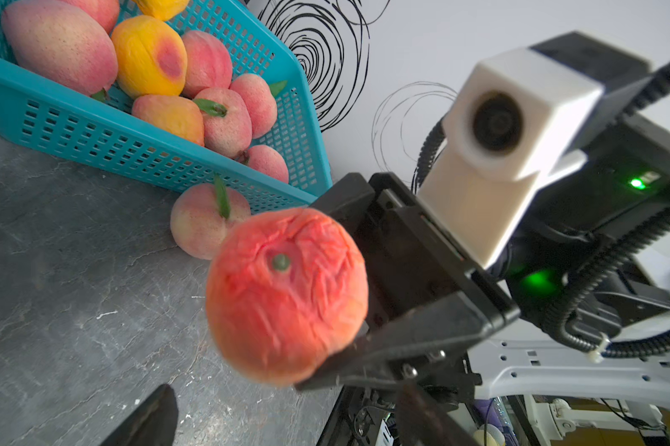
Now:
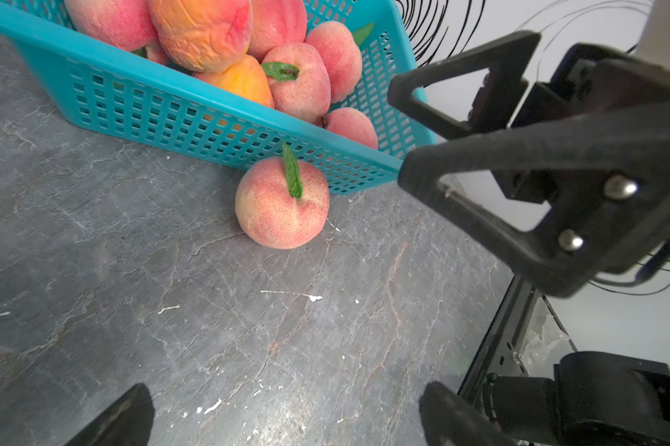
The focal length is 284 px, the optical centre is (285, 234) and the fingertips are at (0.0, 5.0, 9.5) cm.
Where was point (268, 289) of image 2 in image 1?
[198, 295]
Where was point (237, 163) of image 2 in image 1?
[171, 185]
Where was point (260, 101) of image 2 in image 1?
[194, 135]
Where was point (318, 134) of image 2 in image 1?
[242, 170]
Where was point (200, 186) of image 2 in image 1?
[135, 203]
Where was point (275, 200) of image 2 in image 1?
[208, 219]
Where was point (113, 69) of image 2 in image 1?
[73, 109]
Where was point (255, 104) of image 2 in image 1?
[192, 144]
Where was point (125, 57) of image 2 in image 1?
[86, 101]
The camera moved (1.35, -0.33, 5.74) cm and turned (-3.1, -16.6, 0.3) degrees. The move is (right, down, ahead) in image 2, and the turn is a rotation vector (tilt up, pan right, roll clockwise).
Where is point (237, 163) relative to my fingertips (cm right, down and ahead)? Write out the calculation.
In image 1: (171, 185)
Lens distortion: small
With the camera's turn undone = (171, 185) rotated by (3.1, 16.6, -0.3) degrees = (258, 173)
Parallax in x = 258 − 237 = 21 px
Pixels from centre = 258 − 285 = -27 px
Depth = (focal length × move right − pixels from centre × move ahead) / parallax = (284 × 1.35 − (-27) × 5.74) / 21 = (383.4 − (-154.98)) / 21 = 538.38 / 21 = 25.6 cm
Right of the camera ≈ -4.4 cm
Down from the camera ≈ -6.0 cm
From the fingertips = (right, down, depth) − fingertips = (-4.4, -6.0, 25.6) − (0.0, 5.0, 9.5) = (-4.4, -11.0, 16.1) cm
Between the fingers? no
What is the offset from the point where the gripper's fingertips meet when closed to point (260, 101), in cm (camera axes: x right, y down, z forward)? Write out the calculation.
In image 1: (194, 135)
Lens distortion: small
With the camera's turn undone = (194, 135) rotated by (3.1, 16.6, -0.3) degrees = (278, 123)
Parallax in y = 123 − 101 = 22 px
Pixels from centre = 123 − 234 = -111 px
Depth = (focal length × move down − pixels from centre × move ahead) / parallax = (284 × (-0.33) − (-111) × 5.74) / 22 = (-93.72 − (-637.14)) / 22 = 543.42 / 22 = 24.7 cm
Right of the camera ≈ -2.1 cm
Down from the camera ≈ -10.9 cm
From the fingertips = (right, down, depth) − fingertips = (-2.1, -10.9, 24.7) − (0.0, 5.0, 9.5) = (-2.1, -15.9, 15.2) cm
Between the fingers? no
